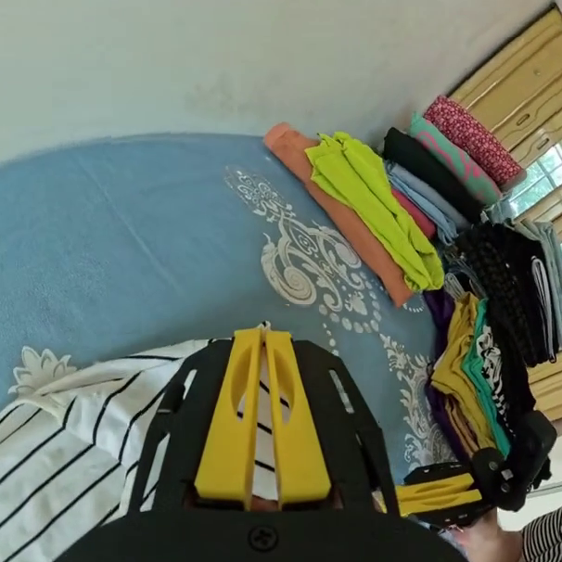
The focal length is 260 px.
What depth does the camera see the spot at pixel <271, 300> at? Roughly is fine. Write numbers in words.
three hundred twenty-seven millimetres

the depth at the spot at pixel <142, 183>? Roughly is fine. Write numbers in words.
three hundred twenty millimetres

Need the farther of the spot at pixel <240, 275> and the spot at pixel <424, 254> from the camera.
the spot at pixel <424, 254>

